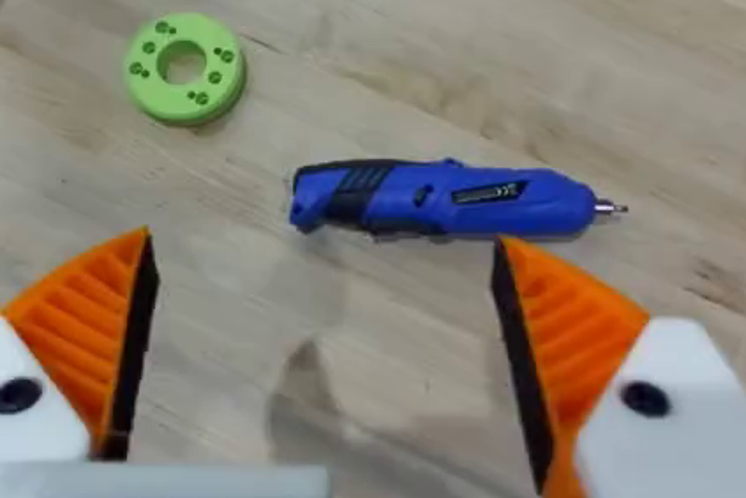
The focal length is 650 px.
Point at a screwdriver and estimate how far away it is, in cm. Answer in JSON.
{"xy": [443, 200], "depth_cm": 42.2}
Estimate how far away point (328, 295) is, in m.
0.452
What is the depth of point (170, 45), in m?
0.488
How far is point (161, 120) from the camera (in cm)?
48.4
